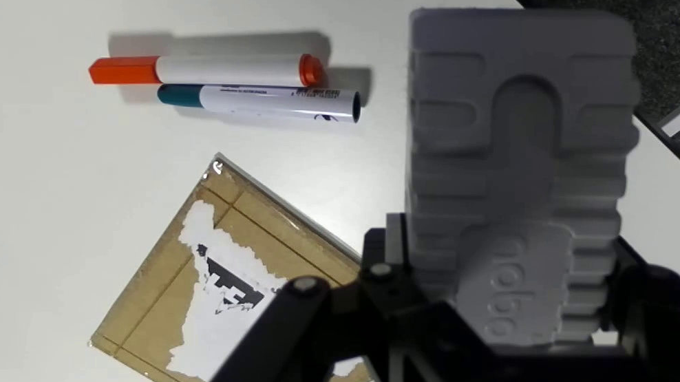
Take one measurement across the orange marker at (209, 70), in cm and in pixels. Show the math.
Physical size ~ 13.2 cm
Endpoints: (89, 70), (323, 70)
Apparent size = 323 - 89 = 234 px
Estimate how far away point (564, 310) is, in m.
0.141
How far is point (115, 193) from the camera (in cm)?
34.5
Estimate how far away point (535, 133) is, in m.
0.123
